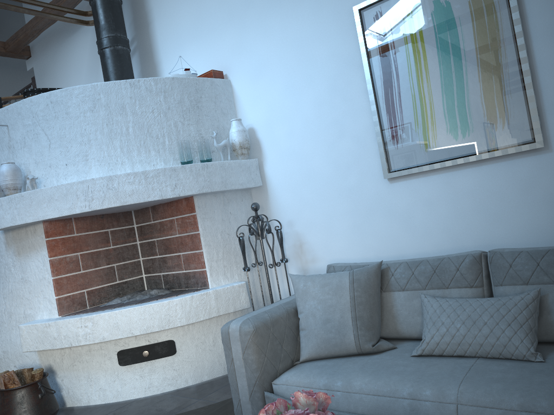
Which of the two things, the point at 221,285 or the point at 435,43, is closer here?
the point at 435,43

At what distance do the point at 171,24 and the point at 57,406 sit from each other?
330 centimetres

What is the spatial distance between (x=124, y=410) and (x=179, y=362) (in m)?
0.48

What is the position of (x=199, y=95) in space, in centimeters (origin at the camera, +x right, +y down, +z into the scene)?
(-61, -89, 381)

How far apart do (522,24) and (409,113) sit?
783 mm

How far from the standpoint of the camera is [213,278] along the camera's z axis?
3.66 m

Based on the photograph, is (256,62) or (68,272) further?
(256,62)

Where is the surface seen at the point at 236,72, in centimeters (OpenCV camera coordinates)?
(-34, -113, 399)

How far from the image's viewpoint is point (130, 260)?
402 centimetres

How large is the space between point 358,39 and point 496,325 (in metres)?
2.06

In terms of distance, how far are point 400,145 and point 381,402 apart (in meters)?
1.70

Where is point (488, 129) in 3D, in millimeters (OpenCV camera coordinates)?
(1234, -455, 2794)

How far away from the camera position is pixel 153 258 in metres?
4.02

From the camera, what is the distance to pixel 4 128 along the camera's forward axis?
12.2ft

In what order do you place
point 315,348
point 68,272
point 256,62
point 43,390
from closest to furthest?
point 315,348 → point 43,390 → point 68,272 → point 256,62

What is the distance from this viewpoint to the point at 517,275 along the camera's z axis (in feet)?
7.24

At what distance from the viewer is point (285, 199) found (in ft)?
12.5

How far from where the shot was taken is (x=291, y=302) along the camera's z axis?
276 centimetres

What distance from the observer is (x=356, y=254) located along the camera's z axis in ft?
11.3

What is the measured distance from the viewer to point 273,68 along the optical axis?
375 centimetres

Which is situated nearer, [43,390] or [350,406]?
[350,406]

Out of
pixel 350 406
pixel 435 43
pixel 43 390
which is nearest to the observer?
pixel 350 406

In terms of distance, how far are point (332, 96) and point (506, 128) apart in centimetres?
120
